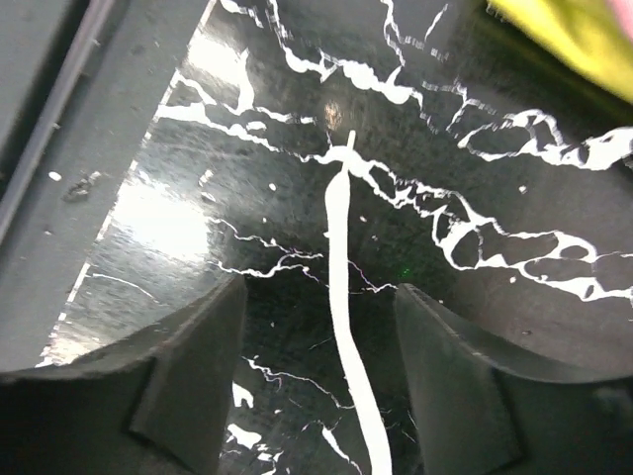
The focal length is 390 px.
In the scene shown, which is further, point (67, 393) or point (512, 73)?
point (512, 73)

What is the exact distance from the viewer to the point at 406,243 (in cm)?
16.3

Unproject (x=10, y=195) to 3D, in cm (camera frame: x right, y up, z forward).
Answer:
(-12.1, 1.8, 14.9)

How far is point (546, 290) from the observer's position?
171 mm

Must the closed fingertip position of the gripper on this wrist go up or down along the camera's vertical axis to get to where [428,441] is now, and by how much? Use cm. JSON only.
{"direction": "down", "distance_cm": 3.6}

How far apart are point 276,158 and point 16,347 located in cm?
12.9

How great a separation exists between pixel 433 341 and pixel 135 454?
0.235ft

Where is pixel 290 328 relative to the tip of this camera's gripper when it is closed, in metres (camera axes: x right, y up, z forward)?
(-0.011, -0.017, 0.013)

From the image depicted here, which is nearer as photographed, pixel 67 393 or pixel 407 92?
pixel 67 393

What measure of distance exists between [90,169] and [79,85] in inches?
1.25

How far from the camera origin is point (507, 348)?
0.278ft

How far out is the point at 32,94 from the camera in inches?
5.65

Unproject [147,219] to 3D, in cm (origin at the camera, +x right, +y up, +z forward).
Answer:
(-6.8, 0.9, 15.2)

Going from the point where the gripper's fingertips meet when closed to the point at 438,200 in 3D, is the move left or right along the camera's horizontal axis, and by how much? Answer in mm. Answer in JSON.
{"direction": "right", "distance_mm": 51}

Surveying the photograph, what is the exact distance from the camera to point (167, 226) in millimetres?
153

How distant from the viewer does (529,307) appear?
0.171m

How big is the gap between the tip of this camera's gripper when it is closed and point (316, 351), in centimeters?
3.1

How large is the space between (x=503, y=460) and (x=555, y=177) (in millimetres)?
138

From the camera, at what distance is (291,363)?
163 mm

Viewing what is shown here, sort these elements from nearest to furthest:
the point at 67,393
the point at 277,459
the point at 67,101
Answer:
1. the point at 67,393
2. the point at 67,101
3. the point at 277,459

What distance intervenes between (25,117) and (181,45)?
2.55 inches

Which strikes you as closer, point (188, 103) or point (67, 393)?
point (67, 393)

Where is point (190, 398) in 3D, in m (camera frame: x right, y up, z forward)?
(-0.032, -0.038, 0.095)

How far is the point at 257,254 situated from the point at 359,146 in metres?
0.060

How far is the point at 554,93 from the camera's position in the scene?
0.163 metres

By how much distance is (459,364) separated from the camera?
0.273ft

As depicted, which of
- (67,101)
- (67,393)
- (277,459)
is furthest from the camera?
(277,459)
